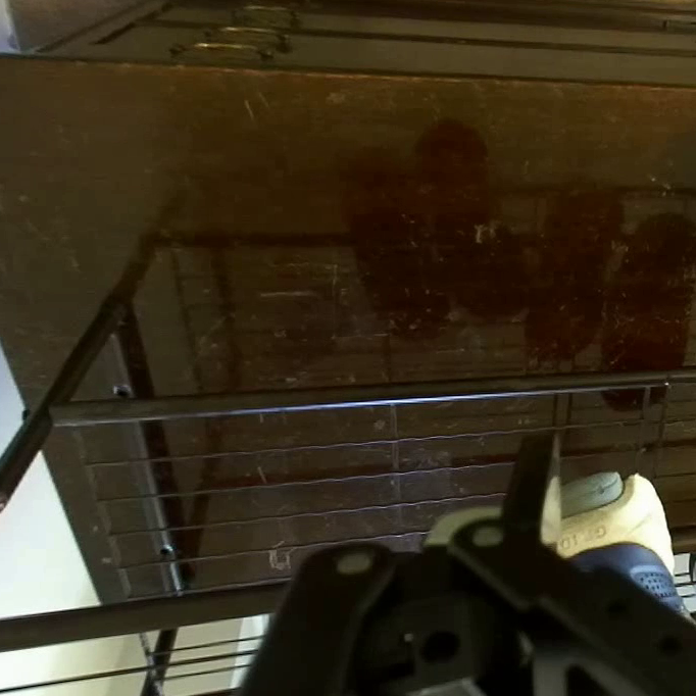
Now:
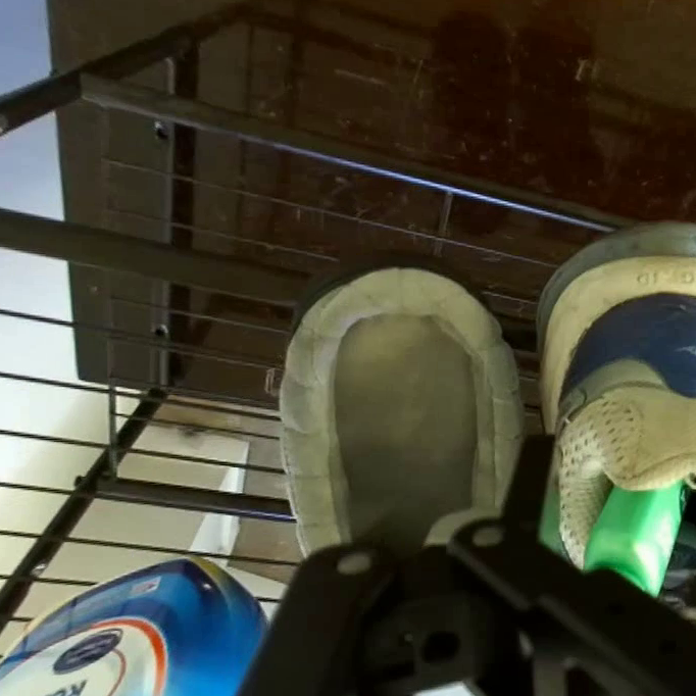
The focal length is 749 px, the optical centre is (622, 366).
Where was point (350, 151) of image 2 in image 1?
[297, 397]
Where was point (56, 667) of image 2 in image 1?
out of view
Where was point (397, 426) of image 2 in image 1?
hidden
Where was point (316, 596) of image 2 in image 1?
on the gripper
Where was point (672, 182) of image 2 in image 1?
[586, 299]
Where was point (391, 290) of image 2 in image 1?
hidden
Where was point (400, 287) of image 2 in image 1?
hidden
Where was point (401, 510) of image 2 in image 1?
out of view
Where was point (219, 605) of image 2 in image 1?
out of view
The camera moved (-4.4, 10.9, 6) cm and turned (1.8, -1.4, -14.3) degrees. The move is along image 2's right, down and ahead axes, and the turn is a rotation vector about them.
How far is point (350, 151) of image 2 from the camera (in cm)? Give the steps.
Same point in image 1: (297, 397)
Lens distortion: small
Corrected for the turn = (297, 397) rotated by (-1.8, 1.4, 14.3) degrees = (318, 342)
Parallax in y = 342 - 151 = 191 px
Pixels from centre = 342 - 366 = -24 px
Depth = (focal length * move down - pixels from centre * move ahead) / parallax = (749 * 10.9 - (-24) * 6) / 191 = (8164.1 - (-144)) / 191 = 8308.1 / 191 = 43.5 cm
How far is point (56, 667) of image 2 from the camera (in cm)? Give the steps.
Same point in image 1: out of view, so can't triangulate
Depth by eye: about 31.4 cm
